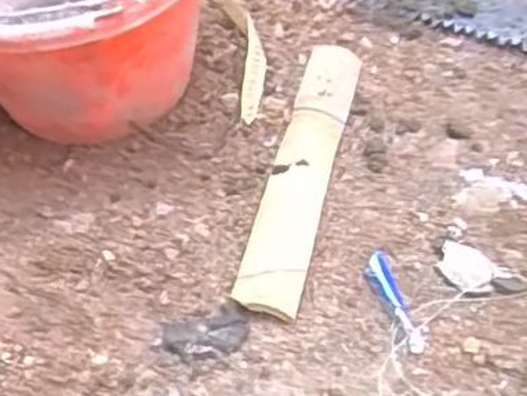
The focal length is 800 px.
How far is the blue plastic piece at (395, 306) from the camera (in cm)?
51.3
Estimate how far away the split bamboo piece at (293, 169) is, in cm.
58.5
